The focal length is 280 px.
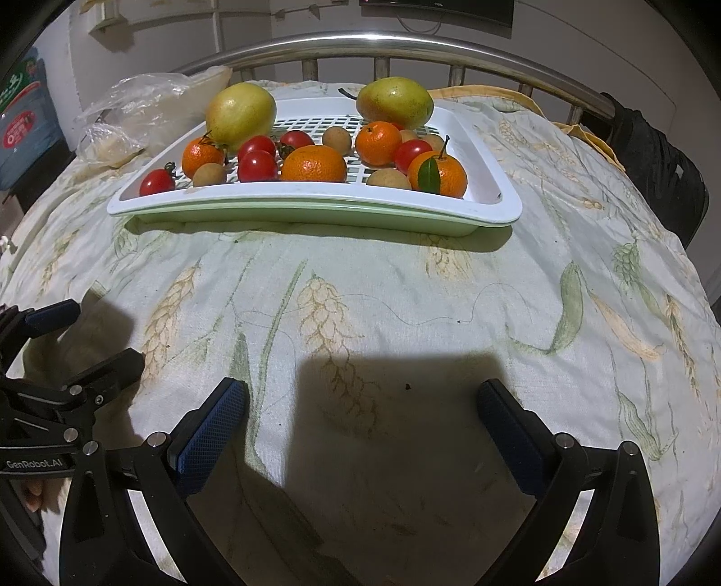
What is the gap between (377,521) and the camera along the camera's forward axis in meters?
0.076

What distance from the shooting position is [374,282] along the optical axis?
0.141 m

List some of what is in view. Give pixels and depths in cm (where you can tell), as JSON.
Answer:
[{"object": "white slotted tray", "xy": [491, 180], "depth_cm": 15.9}, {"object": "dark bag", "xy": [653, 171]}]

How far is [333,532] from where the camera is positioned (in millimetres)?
74

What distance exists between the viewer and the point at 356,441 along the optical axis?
95 mm

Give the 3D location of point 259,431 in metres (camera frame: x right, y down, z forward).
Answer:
(-0.039, 0.051, 0.097)

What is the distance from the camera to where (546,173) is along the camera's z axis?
9.11 inches

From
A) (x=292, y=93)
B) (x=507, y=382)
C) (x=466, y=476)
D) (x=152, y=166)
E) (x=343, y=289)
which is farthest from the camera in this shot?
(x=292, y=93)

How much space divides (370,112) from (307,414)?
0.271 metres

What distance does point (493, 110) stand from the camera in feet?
1.048

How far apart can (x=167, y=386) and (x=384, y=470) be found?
102 mm

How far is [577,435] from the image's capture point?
88 mm

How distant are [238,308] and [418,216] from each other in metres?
0.101

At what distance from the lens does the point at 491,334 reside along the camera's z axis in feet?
0.402

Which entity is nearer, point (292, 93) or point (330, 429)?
point (330, 429)

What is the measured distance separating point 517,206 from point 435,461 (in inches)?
5.58

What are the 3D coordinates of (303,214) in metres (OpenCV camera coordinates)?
(-0.032, -0.051, 0.157)

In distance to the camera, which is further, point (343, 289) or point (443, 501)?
point (343, 289)
